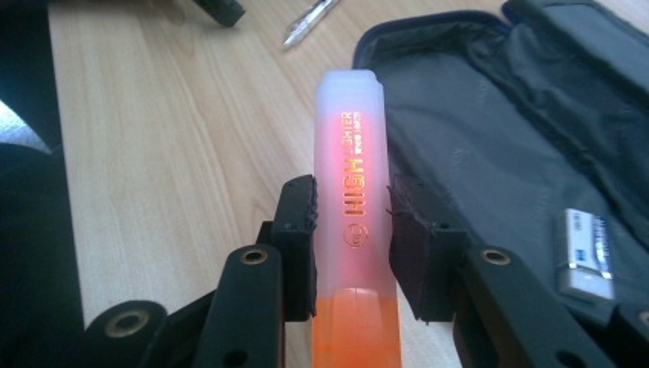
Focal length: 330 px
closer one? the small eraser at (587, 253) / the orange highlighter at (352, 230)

orange highlighter

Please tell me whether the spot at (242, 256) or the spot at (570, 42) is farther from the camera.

spot at (570, 42)

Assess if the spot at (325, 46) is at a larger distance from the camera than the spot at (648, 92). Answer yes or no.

yes

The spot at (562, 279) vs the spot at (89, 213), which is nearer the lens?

spot at (562, 279)

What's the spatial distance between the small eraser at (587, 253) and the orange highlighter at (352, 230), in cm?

13.4

